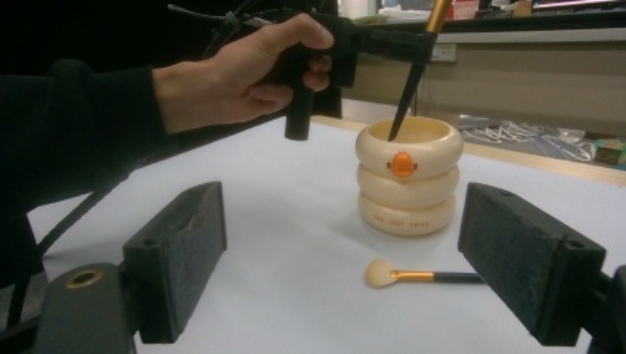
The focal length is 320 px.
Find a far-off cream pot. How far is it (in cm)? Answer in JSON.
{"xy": [408, 173], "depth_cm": 27.8}
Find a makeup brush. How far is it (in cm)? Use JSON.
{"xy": [383, 276], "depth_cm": 26.8}
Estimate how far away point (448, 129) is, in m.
0.31
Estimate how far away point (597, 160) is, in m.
1.79
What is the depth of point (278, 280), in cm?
28.6
